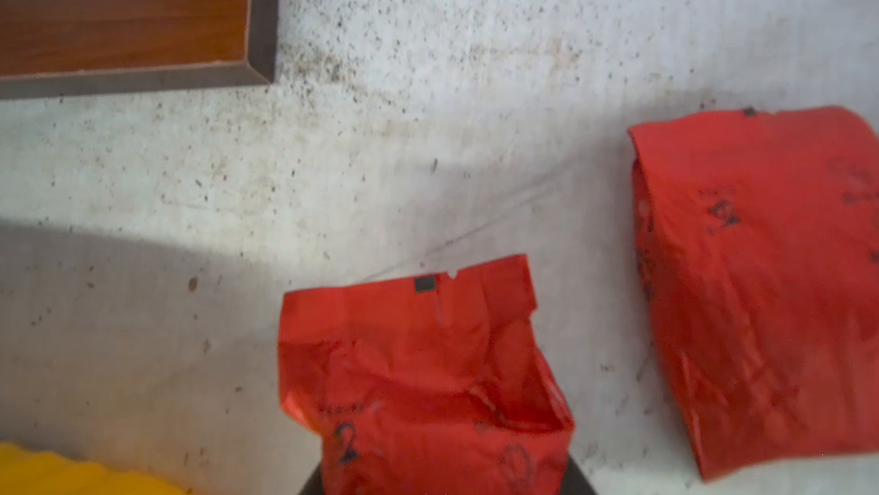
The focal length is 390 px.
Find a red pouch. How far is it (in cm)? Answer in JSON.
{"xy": [423, 387], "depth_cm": 7.1}
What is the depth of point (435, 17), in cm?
13.5
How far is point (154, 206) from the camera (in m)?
0.140
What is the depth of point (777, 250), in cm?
9.0
